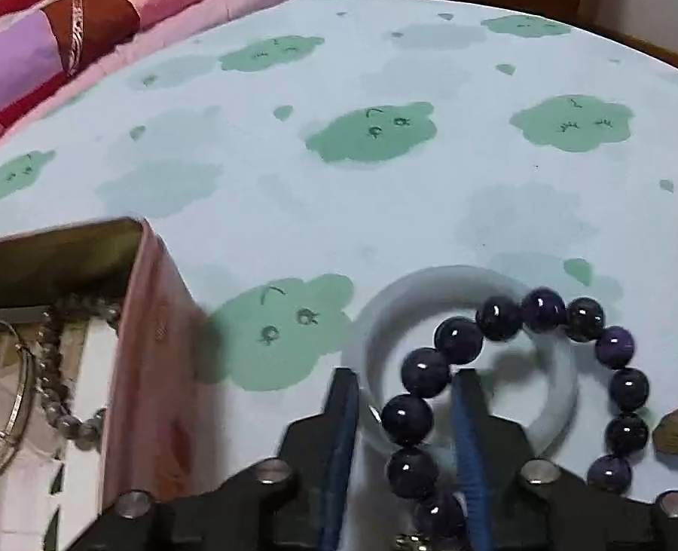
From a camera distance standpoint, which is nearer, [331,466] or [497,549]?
[497,549]

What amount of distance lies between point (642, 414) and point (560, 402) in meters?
0.03

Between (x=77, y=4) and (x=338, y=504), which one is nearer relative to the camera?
(x=338, y=504)

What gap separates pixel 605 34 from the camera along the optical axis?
1359 millimetres

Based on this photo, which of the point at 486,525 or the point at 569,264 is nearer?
the point at 486,525

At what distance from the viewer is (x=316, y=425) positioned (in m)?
0.09

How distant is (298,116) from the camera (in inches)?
9.19

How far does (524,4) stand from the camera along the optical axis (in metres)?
1.17

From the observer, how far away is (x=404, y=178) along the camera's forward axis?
19.6 centimetres

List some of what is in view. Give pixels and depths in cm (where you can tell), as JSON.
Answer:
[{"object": "open pink tin", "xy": [148, 347], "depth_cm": 12.2}, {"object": "dark purple bead bracelet", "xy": [548, 378]}, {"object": "bed", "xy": [96, 1], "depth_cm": 69.8}, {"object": "pale cloud-print cloth", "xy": [472, 166], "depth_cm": 19.6}, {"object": "grey bead bracelet", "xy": [54, 385]}]

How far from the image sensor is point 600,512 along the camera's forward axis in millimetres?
60

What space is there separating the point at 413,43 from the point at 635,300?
8.30 inches

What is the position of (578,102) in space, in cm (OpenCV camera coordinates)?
(12.8, -9.4, 21.4)

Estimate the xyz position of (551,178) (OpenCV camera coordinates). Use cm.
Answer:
(9.3, -4.3, 18.6)

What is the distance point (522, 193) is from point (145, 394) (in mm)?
160

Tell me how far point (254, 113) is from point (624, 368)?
21.4cm

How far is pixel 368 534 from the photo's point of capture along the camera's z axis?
4.46 inches

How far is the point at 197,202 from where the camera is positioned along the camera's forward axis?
0.672 ft
